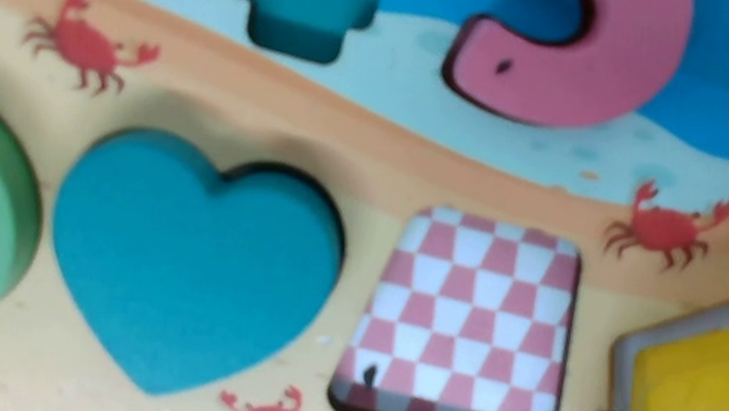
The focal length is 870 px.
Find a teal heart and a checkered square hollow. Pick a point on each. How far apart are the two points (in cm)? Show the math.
Teal heart: at (188, 255), depth ≈ 8.9 cm
Checkered square hollow: at (461, 330), depth ≈ 10.2 cm
Gap in the image plane ≈ 3.0 cm
Depth gap = 10.2 − 8.9 = 1.3 cm
Straight-line distance = √(gap in the image plane² + depth gap²) = √(3.0² + 1.3²) = 3.3 cm
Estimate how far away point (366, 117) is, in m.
0.091
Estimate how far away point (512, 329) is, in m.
0.102
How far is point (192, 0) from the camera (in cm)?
8.7
